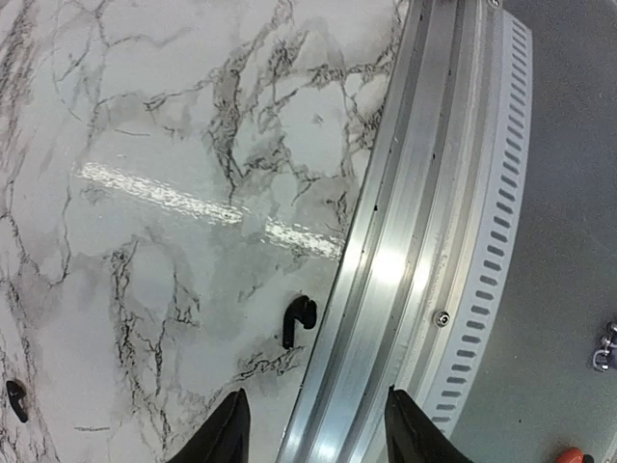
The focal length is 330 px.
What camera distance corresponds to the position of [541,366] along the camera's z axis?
0.22 m

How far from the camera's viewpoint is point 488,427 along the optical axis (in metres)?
0.21

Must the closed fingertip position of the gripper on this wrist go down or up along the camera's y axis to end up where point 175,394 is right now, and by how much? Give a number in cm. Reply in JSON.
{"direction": "down", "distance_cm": 3.7}

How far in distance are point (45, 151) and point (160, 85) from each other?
0.08 metres

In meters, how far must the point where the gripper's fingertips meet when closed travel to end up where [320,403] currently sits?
0.10

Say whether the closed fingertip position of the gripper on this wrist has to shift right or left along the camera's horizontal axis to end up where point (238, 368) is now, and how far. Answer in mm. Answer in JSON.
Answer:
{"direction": "left", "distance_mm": 44}

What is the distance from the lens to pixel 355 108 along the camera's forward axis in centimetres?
18.2

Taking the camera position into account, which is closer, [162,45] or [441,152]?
[162,45]

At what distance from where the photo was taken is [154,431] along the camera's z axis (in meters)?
0.16

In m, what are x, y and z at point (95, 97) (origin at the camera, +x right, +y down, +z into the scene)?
(-0.130, -0.083, 0.151)

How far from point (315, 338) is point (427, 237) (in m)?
0.09

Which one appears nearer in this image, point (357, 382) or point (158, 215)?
point (158, 215)

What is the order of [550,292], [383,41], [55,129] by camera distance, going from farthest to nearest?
[550,292] → [383,41] → [55,129]

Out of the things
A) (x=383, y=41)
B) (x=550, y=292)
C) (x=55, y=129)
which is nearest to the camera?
(x=55, y=129)

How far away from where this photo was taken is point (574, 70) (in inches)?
9.25

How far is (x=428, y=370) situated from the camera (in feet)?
0.65

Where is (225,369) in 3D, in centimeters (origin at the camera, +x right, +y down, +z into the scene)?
(-5.0, 7.4, 16.9)

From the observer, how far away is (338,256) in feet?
0.59

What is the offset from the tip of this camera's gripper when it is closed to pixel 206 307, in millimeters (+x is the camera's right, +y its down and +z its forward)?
(-59, -16, 74)

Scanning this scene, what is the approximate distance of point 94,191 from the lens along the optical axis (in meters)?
0.15

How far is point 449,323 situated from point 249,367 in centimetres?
13.1

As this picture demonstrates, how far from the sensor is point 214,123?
0.545 feet

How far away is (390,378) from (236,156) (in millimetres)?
163

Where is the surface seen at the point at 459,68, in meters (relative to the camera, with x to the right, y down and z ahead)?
(0.106, -0.125, 0.200)

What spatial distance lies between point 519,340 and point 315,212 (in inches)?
7.49

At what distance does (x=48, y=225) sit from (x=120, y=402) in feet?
0.37

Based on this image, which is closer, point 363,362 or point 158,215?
point 158,215
